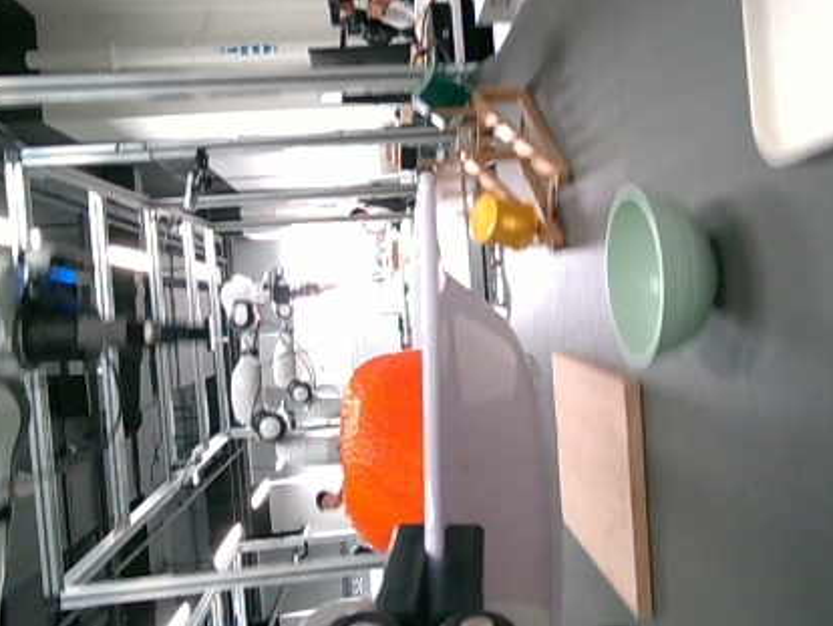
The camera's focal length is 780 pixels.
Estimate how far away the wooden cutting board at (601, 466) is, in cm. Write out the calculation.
Physical span: about 24.3 cm
Endpoints: (595, 366), (608, 579)
Span in the image = sqrt((608 - 595)^2 + (579 - 366)^2) = 213 px
Depth = focal length * physical span / span in the image = 780 * 24.3 / 213 = 89.0 cm
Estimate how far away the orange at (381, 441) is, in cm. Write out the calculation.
Physical span: about 5.5 cm
Endpoints: (380, 357), (383, 550)
Span in the image = sqrt((383 - 380)^2 + (550 - 357)^2) = 193 px
Depth = focal length * physical span / span in the image = 780 * 5.5 / 193 = 22.2 cm
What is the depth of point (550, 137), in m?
1.07
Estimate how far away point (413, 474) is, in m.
0.21
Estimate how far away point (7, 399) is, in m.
0.86
